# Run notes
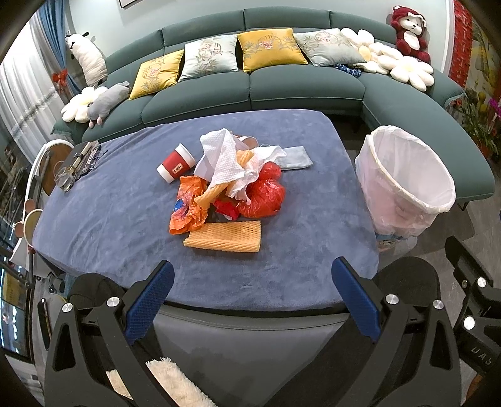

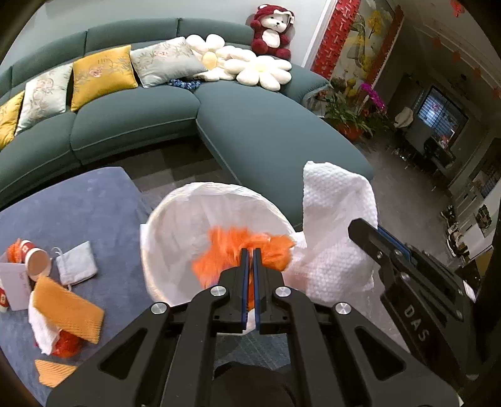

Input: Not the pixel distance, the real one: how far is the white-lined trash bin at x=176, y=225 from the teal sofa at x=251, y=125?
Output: It comes to 61.0 centimeters.
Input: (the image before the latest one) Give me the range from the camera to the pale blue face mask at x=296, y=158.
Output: Somewhere near 44.6 centimeters.
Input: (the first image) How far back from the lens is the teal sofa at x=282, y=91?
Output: 93.1 centimeters, roughly.
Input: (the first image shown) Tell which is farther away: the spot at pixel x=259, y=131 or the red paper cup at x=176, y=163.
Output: The spot at pixel x=259, y=131 is farther.
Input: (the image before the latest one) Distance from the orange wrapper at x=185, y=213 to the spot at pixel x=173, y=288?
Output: Roughly 15.4 centimeters in a straight line.
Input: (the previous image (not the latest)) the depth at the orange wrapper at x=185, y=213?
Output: 38.0 centimeters.
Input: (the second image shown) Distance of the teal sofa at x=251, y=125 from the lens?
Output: Roughly 79.3 centimeters from the viewpoint.
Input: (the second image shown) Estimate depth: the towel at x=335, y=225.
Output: I'd say 15.0 centimeters.
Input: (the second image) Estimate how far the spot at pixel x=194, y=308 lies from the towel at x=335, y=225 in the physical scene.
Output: I'd say 12.7 centimeters.
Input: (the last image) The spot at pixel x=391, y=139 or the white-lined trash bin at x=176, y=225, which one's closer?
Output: The closer one is the white-lined trash bin at x=176, y=225.
